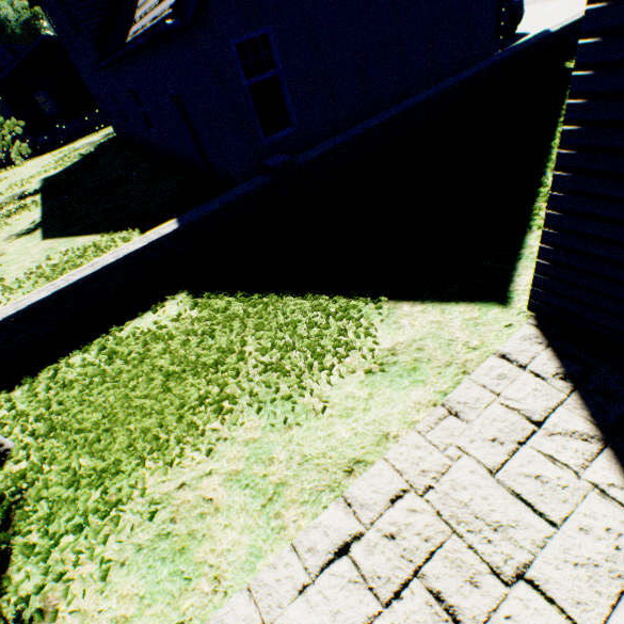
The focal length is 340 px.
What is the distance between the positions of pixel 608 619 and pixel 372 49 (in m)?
10.7

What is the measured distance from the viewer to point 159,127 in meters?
11.9

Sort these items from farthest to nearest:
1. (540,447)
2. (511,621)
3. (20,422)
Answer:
(20,422) > (540,447) > (511,621)

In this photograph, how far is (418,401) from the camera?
318 centimetres

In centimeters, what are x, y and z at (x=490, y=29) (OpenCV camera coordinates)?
(557, -883, 1053)

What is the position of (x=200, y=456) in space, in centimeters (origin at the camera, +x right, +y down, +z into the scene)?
(-110, 141, 337)

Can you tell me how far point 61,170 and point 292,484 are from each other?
22325 millimetres

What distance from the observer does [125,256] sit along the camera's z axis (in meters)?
5.54

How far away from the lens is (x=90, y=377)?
183 inches

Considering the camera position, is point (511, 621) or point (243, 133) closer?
point (511, 621)

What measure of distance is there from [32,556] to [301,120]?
899 cm

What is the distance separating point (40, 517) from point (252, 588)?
231cm

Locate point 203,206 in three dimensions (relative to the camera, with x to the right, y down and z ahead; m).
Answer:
(-1.93, -1.87, 6.03)

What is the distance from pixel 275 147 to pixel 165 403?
6.73 metres

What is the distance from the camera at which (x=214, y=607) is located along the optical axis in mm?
2452

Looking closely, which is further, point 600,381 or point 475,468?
point 600,381

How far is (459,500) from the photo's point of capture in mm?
2528

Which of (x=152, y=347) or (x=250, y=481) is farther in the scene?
(x=152, y=347)

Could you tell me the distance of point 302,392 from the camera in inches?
142

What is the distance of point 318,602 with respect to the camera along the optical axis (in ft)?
7.62

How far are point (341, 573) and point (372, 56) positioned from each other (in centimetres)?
1059

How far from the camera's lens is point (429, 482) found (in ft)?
8.75

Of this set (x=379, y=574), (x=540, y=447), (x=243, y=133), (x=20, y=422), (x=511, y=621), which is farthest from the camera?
(x=243, y=133)
